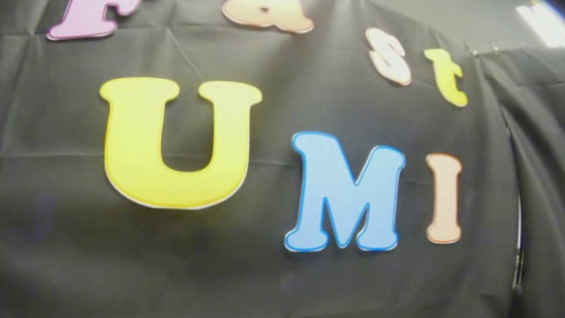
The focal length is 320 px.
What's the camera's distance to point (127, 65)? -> about 25.5 inches
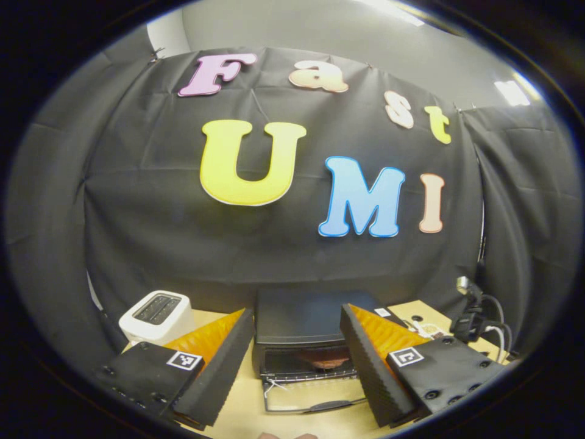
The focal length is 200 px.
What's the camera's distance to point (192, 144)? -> about 22.1 inches
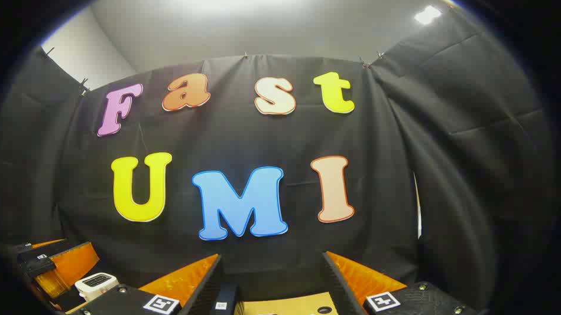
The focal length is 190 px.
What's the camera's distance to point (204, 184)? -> about 26.0 inches
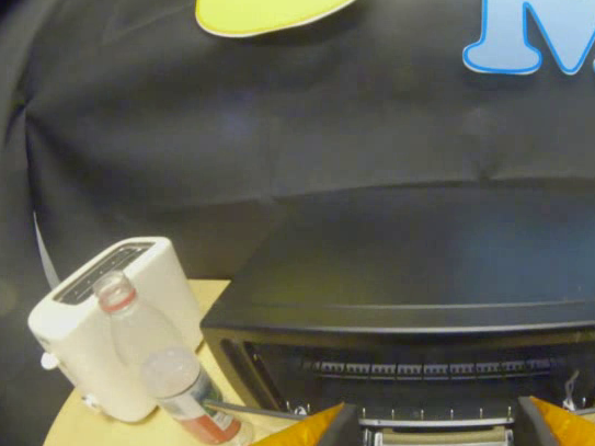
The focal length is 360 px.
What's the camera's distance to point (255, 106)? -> about 19.6 inches
